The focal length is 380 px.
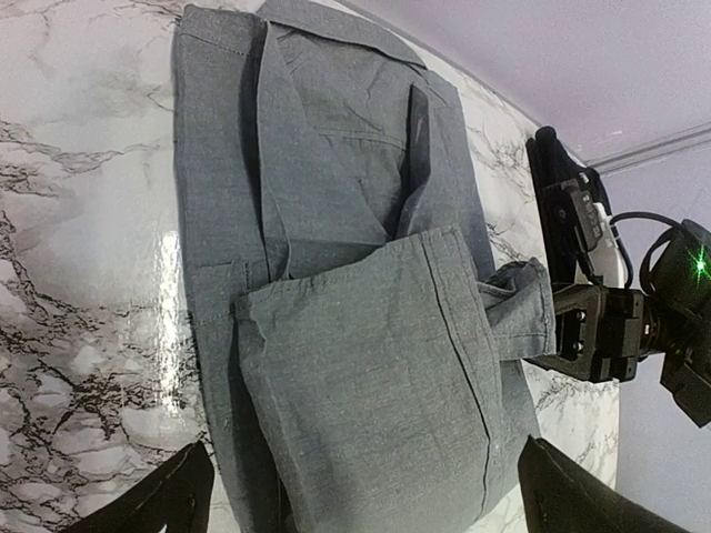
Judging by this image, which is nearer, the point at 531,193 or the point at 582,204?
the point at 582,204

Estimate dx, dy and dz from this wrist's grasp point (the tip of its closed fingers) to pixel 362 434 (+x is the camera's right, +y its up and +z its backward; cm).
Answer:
(-0.1, -2.0, -6.7)

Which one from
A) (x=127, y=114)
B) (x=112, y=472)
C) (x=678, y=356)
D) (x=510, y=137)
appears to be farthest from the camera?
(x=510, y=137)

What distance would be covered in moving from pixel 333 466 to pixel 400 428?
0.041 m

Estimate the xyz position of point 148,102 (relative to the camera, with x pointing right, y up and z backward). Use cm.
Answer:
(-12.1, 9.7, -17.3)

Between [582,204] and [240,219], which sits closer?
[240,219]

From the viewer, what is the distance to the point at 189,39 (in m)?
0.180

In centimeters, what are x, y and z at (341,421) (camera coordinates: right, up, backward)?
(-0.9, -6.6, -15.8)

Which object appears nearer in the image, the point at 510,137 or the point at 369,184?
the point at 369,184

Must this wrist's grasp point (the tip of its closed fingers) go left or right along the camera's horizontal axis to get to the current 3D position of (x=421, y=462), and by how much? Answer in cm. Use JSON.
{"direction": "right", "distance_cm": 2.8}

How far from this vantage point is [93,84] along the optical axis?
0.153 meters

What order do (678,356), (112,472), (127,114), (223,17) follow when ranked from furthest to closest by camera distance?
(678,356) > (223,17) > (127,114) > (112,472)

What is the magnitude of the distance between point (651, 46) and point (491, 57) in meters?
0.228

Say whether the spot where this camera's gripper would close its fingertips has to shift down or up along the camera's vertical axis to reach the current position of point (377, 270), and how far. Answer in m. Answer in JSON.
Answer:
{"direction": "up", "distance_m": 0.055}

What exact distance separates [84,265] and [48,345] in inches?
1.67

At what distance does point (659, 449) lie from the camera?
0.522m

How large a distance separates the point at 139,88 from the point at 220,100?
0.165ft

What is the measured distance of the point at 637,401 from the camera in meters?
0.565

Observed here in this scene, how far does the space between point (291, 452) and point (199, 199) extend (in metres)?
0.132

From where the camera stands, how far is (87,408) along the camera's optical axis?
0.441 ft

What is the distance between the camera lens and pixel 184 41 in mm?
179

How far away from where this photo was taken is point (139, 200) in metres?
0.166

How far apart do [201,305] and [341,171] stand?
4.60 inches

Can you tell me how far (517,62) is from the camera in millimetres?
399

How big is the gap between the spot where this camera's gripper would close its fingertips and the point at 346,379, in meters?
0.077

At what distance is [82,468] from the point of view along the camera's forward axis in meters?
0.126

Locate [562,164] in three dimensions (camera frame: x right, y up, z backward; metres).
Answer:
(0.273, 0.149, -0.448)
